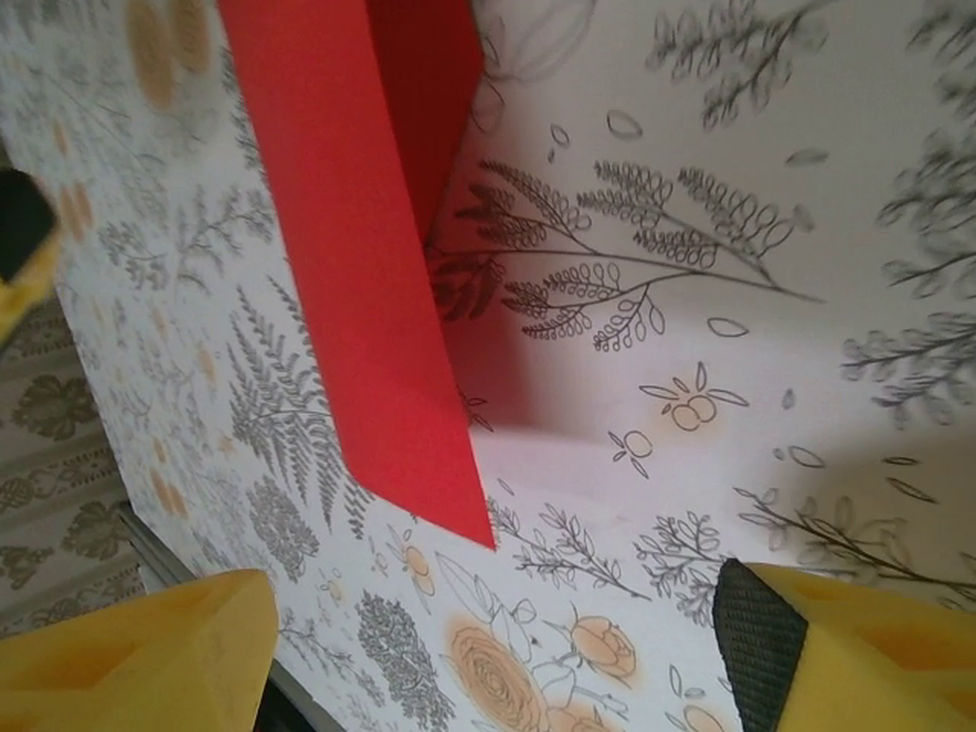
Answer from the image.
(1) To point the jaws dead-on at the white floral-printed table cover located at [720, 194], how much should they move horizontally and vertically in the gripper frame?
Solution: Right: 3.4 centimetres, then up: 5.7 centimetres
(2) Quick one: fingertip distance to the red paper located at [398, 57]?
Solution: About 9.7 centimetres
(3) Depth to the white floral-printed table cover, please.
Solution: About 9.0 centimetres
